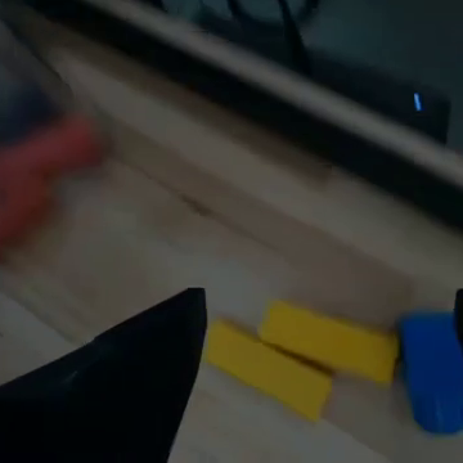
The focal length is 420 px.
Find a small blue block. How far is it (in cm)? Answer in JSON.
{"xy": [440, 385], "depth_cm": 20.2}
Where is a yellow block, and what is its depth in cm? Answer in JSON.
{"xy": [288, 380], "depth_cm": 22.8}
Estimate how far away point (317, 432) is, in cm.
23.4
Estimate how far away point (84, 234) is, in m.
0.277
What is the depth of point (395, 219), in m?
0.251
